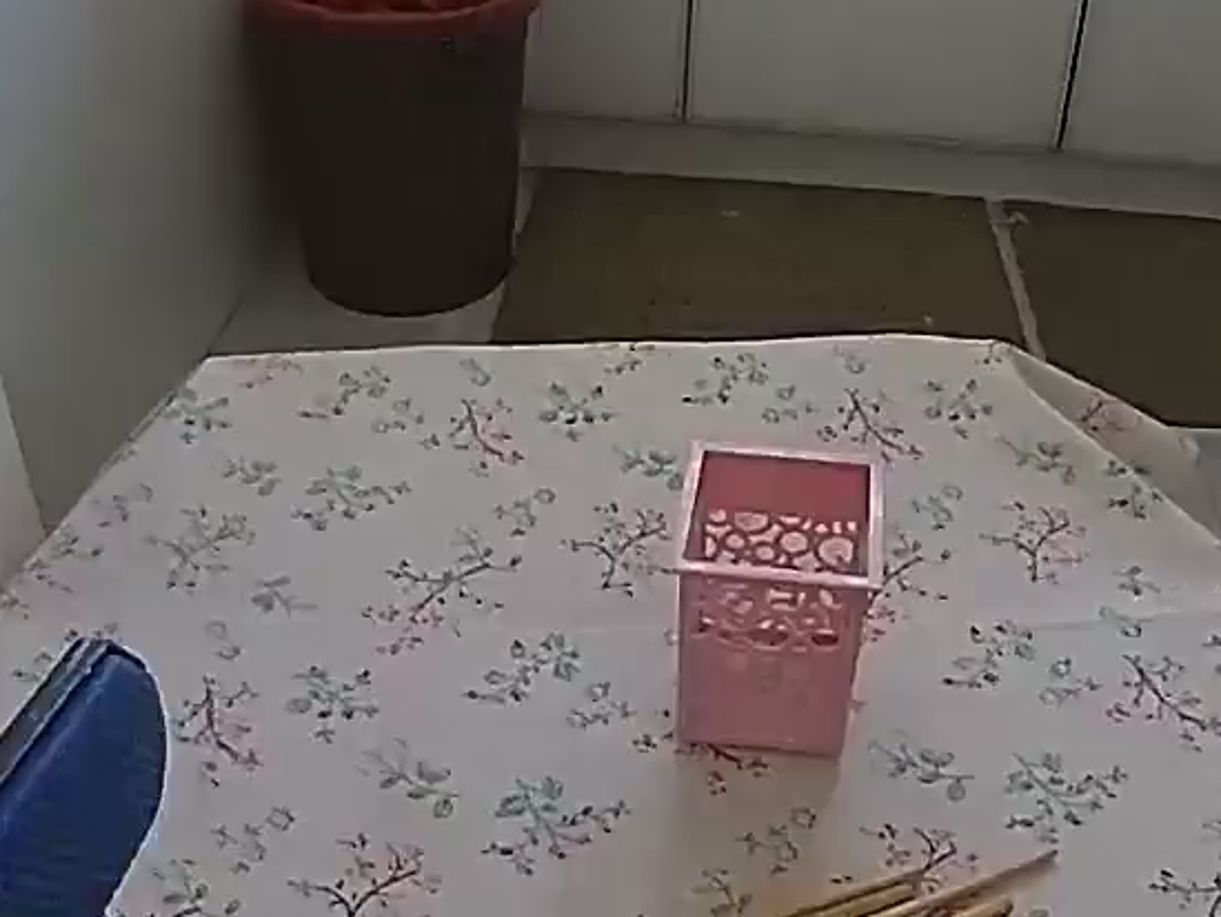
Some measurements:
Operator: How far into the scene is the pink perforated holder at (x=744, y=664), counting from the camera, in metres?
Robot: 0.50
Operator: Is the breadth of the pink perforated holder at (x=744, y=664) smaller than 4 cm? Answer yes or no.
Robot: No.
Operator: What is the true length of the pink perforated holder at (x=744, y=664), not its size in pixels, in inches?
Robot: 5
